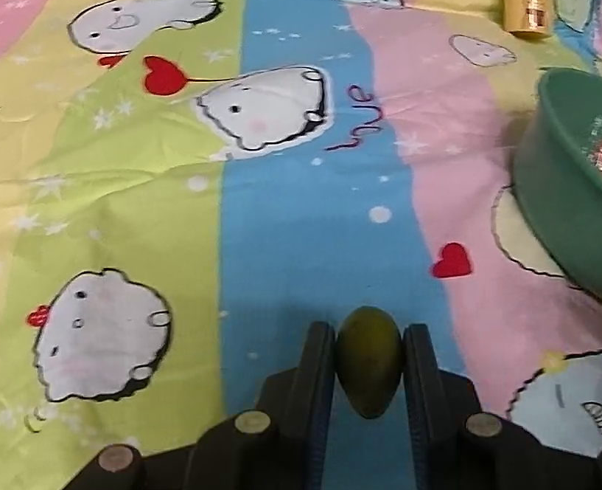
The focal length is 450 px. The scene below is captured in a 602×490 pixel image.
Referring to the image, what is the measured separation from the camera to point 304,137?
1.035ft

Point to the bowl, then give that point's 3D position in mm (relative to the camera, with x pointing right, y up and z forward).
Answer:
(565,184), at (150, 34, 224)

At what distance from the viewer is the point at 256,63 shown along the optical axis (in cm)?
38.0

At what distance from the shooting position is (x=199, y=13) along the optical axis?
15.98 inches

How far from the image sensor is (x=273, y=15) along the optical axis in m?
0.451

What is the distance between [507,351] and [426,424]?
0.163 meters

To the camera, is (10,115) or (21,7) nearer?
(10,115)

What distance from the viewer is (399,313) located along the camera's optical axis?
228mm

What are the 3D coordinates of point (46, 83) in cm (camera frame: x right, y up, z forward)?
(-22.3, 13.1, 32.5)

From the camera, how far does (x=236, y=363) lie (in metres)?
0.204

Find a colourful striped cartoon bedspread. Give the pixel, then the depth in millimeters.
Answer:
(116, 155), 271 millimeters

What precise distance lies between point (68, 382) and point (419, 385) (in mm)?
160

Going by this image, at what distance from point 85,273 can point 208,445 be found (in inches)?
6.71

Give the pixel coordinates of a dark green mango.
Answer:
(368, 359)

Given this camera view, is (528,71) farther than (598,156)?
Yes

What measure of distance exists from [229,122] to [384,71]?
166 mm

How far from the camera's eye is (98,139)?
274 millimetres

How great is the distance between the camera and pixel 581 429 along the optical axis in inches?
7.20

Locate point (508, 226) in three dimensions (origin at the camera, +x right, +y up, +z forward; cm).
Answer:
(13.3, 1.1, 27.0)

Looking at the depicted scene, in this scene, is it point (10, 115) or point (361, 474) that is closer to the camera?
point (361, 474)
